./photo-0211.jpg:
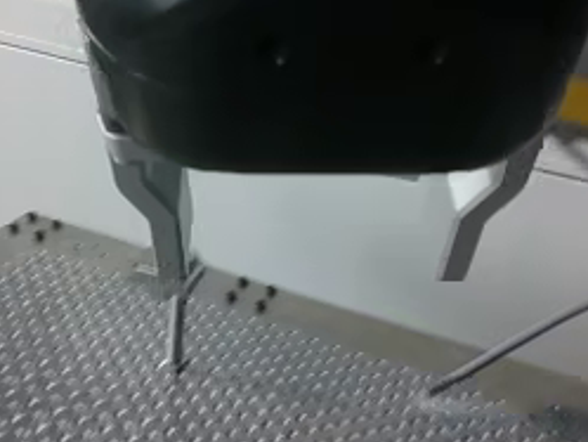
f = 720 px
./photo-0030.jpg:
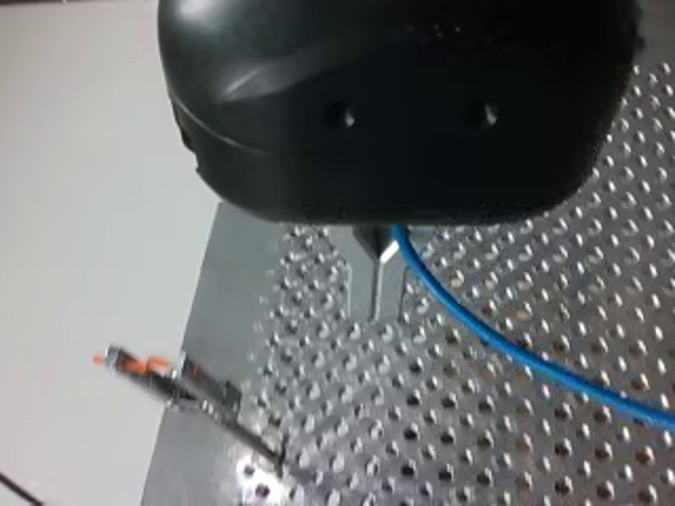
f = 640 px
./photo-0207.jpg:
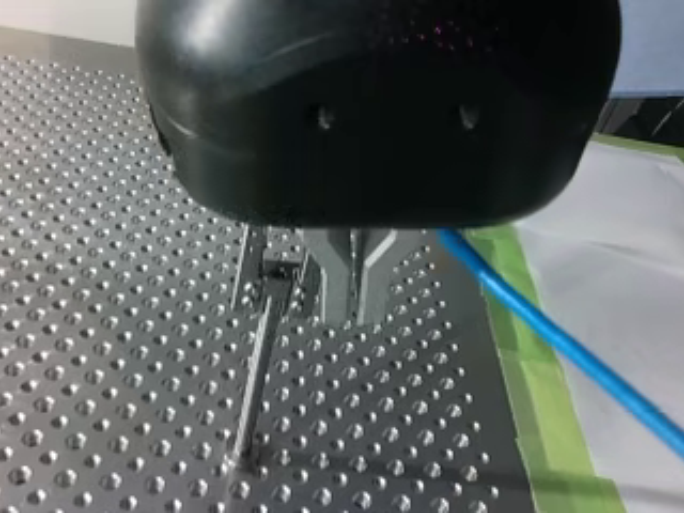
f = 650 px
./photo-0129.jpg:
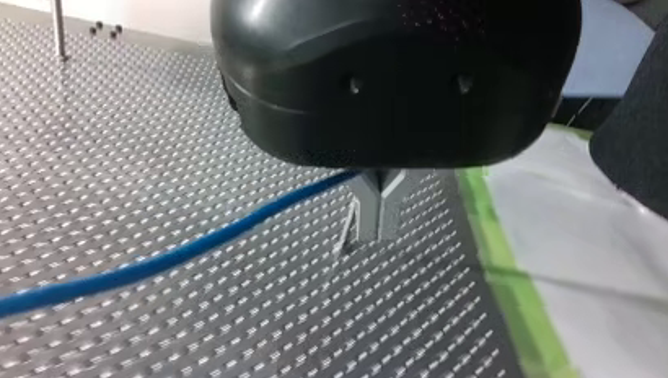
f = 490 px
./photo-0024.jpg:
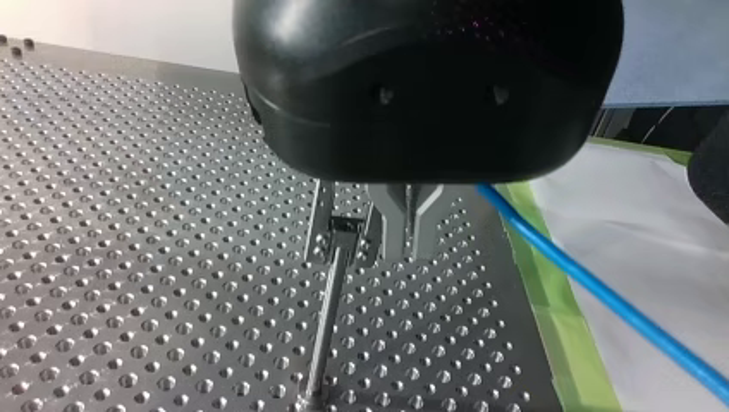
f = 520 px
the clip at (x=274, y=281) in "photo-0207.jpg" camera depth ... 0.24 m
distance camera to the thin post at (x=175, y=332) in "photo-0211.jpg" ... 0.55 m
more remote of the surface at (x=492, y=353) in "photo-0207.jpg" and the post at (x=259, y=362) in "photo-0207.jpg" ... the surface at (x=492, y=353) in "photo-0207.jpg"
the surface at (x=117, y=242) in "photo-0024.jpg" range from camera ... 0.37 m
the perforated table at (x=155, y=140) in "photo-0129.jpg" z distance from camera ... 0.57 m
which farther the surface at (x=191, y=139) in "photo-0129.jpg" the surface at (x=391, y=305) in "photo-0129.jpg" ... the surface at (x=191, y=139) in "photo-0129.jpg"
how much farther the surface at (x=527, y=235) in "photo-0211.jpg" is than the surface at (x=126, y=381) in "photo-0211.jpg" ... 0.53 m
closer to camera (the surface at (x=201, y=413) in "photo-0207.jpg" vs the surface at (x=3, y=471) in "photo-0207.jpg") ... the surface at (x=3, y=471) in "photo-0207.jpg"
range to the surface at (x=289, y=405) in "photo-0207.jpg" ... 0.35 m
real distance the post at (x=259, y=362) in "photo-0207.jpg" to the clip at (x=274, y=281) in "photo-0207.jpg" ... 0.05 m
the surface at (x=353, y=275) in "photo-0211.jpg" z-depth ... 1.19 m
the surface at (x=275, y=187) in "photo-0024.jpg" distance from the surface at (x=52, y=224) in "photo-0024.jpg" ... 0.17 m
